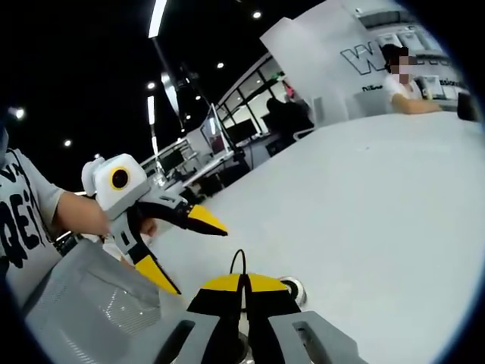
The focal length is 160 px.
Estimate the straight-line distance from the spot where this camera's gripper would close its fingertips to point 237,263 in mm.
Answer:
111

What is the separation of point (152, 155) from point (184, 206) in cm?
491.6

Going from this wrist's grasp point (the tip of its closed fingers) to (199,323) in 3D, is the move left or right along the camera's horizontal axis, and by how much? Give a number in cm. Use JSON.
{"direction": "left", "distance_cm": 2.1}

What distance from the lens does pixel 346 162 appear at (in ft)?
1.130

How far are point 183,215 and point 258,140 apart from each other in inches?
78.37

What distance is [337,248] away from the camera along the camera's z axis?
160 millimetres

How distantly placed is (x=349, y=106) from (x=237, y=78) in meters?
2.484

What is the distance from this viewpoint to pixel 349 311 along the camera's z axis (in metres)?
0.089

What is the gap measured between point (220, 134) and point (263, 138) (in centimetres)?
146.2

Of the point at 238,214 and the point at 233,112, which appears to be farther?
the point at 233,112

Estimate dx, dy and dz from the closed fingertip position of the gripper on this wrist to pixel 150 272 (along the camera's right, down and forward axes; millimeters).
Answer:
(-97, 17, 2)

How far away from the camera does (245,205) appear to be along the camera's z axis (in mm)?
412

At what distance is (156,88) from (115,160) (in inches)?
115.89

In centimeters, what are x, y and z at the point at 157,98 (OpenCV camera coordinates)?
(-167.4, -183.9, 238.4)

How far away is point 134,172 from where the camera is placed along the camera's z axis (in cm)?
17.0

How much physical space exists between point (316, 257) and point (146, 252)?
0.628 ft

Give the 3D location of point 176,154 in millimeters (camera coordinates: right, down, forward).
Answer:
(-1444, -839, 3196)

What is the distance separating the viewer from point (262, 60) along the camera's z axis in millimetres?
2369

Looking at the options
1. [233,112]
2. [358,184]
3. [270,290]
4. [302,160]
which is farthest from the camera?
[233,112]

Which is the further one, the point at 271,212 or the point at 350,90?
the point at 350,90

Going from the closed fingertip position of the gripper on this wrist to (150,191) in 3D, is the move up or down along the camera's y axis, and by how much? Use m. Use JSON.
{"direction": "up", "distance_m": 0.065}

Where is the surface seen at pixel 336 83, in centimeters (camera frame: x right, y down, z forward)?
(125.7, -148.6, 151.3)

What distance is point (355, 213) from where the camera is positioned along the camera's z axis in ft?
0.627

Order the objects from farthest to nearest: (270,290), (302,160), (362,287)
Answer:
(302,160) → (362,287) → (270,290)

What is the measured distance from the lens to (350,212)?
198mm

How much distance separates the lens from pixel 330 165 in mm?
373

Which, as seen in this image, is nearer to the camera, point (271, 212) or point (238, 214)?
point (271, 212)
